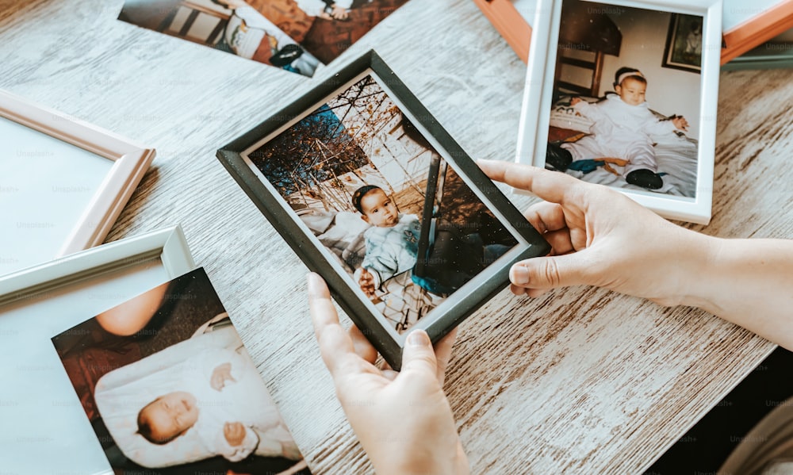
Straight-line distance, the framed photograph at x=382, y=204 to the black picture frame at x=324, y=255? 5.2 cm or so.
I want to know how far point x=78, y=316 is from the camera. 42.6 cm.
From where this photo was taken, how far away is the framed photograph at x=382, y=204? I'd estimate 43.4 cm.
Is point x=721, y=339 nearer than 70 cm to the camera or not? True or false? True.
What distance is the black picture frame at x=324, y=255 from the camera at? It's about 41.6 cm away.
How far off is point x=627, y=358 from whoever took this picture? Depth: 45.6 cm.
